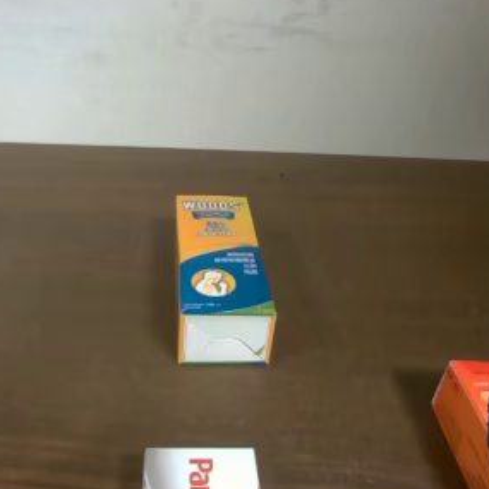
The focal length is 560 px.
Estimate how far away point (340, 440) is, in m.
0.295
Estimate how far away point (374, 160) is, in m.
0.622
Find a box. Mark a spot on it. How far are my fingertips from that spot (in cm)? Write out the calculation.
Where the fingertips would meet: at (175, 417), depth ≈ 9.5 cm
Box: at (225, 297), depth ≈ 33.4 cm
Forward = object depth − fingertip depth = 33.4 − 9.5 = 23.9 cm
Right of the fingertips ≈ 2.9 cm
Down from the fingertips ≈ 1.6 cm
Total distance = √(forward² + right² + down²) = √(23.9² + 2.9² + 1.6²) = 24.1 cm
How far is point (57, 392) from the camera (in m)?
0.316
